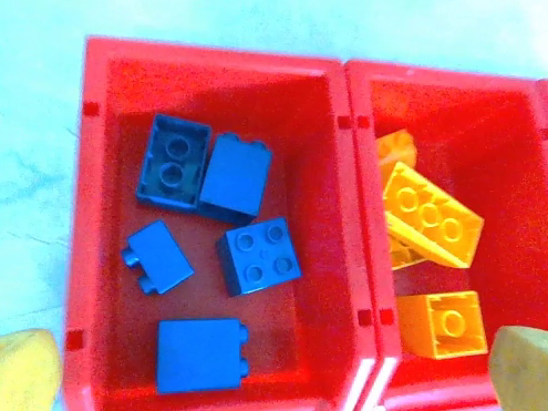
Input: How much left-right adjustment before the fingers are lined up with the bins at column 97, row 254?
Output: left by 6.6 cm
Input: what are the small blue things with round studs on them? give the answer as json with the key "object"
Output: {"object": "toy building bricks"}
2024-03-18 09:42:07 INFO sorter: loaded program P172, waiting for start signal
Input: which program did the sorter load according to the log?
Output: program P172
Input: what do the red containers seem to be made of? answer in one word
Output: plastic
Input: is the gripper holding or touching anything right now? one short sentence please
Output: no, the gripper doesn't seem to be holding anything.
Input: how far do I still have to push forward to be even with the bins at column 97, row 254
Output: 6.9 cm
